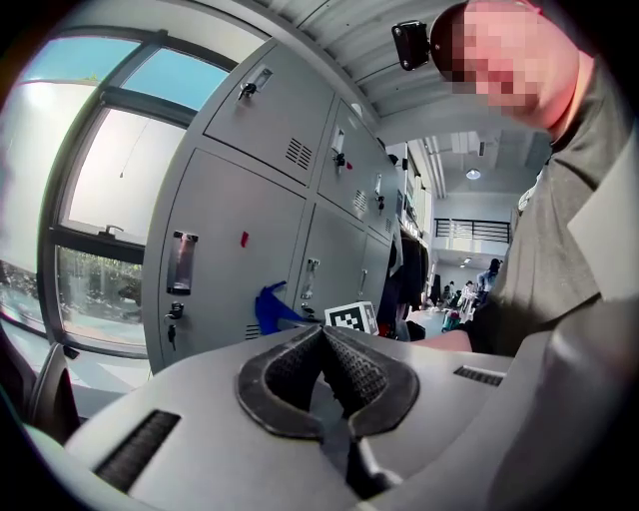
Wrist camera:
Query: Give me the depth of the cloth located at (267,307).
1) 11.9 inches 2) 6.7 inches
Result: 1)
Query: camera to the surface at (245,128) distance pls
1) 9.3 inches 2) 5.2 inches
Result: 1)
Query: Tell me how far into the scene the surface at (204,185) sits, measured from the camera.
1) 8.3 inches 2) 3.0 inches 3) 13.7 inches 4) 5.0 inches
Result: 1)
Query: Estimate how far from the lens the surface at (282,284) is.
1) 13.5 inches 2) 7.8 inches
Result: 1)
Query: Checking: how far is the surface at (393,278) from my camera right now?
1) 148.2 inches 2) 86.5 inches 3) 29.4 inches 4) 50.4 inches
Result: 4)
